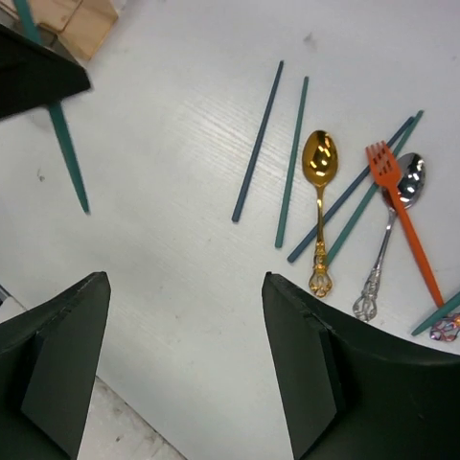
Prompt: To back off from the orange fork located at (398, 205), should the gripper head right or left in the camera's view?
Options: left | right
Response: left

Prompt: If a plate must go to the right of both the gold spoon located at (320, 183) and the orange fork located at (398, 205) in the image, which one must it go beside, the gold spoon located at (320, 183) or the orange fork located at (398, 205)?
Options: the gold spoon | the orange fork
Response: the orange fork

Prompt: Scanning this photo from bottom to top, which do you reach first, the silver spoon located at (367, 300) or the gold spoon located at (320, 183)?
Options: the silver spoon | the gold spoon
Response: the silver spoon

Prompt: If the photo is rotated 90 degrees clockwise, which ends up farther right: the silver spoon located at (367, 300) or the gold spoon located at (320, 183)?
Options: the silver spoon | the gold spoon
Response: the gold spoon

